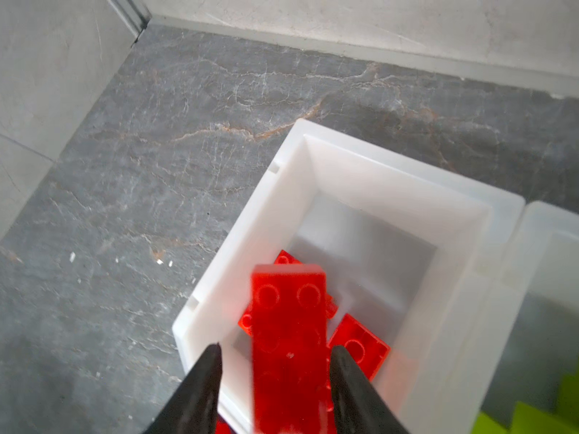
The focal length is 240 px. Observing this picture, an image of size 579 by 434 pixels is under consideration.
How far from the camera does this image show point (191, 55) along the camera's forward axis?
0.329 meters

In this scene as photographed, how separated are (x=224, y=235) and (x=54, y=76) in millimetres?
414

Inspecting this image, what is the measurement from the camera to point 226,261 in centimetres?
13.8

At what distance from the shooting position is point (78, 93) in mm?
405

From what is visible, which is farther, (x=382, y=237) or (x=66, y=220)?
(x=66, y=220)

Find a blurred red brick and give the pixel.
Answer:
(288, 319)

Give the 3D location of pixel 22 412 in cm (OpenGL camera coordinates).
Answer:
(-27.2, -18.7, -23.1)

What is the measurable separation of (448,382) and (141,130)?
0.375m

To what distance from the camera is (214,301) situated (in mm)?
141

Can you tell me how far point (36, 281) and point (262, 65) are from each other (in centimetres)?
36.9

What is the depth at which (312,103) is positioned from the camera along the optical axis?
25.3 cm

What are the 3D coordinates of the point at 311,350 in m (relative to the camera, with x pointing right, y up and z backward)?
(0.008, -0.046, -0.090)

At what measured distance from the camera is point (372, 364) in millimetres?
147

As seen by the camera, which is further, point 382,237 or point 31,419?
point 31,419

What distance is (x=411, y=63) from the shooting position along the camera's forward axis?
23.8cm

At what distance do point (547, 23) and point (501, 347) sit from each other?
238 millimetres

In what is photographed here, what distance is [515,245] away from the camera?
10.6 centimetres

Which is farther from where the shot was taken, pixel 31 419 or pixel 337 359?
pixel 31 419
